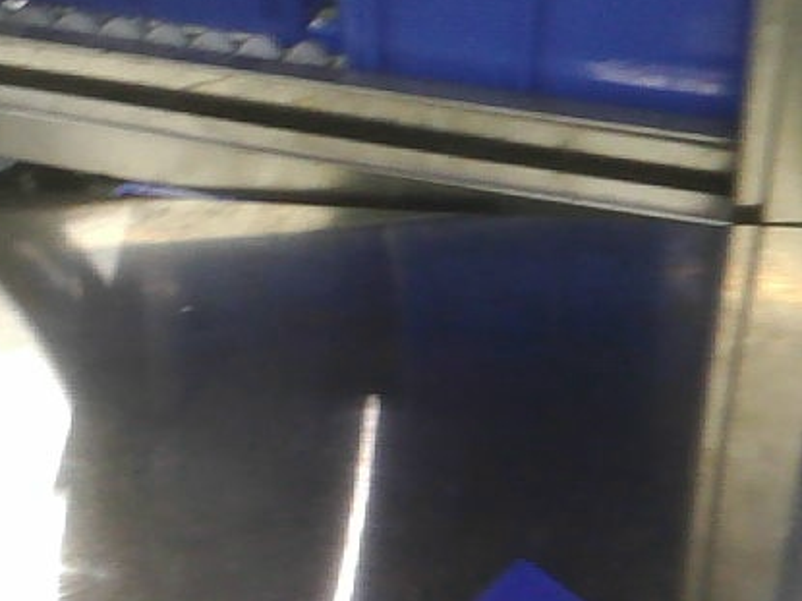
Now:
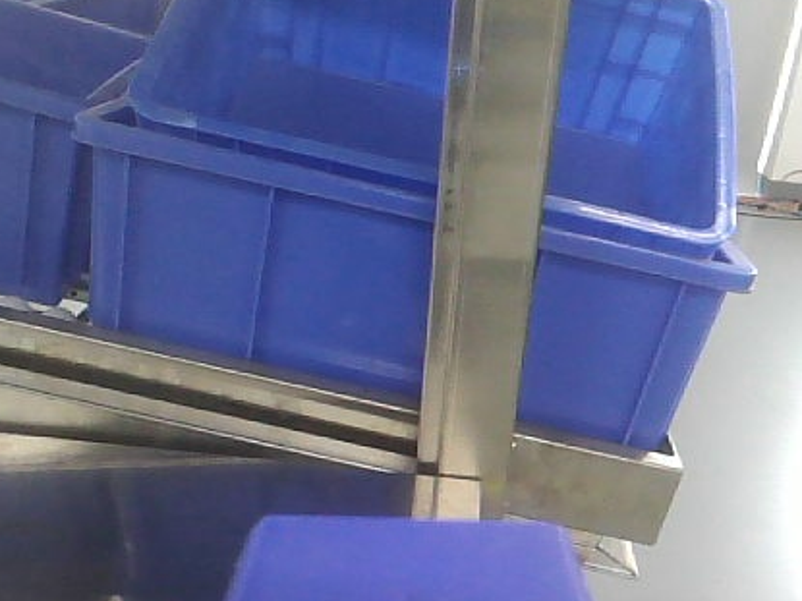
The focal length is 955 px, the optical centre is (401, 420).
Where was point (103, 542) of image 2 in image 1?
[395, 333]
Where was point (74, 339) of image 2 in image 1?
[330, 88]
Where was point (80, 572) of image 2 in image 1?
[377, 371]
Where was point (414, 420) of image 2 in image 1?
[730, 150]
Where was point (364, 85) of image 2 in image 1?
out of view
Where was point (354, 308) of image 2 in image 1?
[654, 13]
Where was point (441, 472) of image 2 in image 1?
[767, 220]
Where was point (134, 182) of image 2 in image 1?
out of view
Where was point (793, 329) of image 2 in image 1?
out of view
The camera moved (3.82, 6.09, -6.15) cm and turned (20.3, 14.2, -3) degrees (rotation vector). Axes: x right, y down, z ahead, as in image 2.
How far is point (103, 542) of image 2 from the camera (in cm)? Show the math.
Same point in image 1: (395, 333)
Lens distortion: small
Corrected for the turn = (395, 333) rotated by (-20.3, -14.2, 3) degrees = (142, 675)
Shift in y = 675 - 542 = 133 px
Pixels from centre = 675 - 420 = 255 px
Depth = (focal length × move down - pixels from centre × move ahead) / shift = (955 × 6.09 - 255 × (-6.15)) / 133 = (5815.95 - (-1568.25)) / 133 = 7384.2 / 133 = 55.5 cm
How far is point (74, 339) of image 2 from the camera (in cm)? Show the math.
Same point in image 1: (330, 88)
Lens distortion: small
Corrected for the turn = (330, 88) rotated by (-20.3, -14.2, 3) degrees = (100, 424)
Shift in y = 424 - 339 = 85 px
Pixels from centre = 424 - 420 = 4 px
Depth = (focal length × move down - pixels from centre × move ahead) / shift = (955 × 6.09 - 4 × (-6.15)) / 85 = (5815.95 - (-24.6)) / 85 = 5840.55 / 85 = 68.7 cm
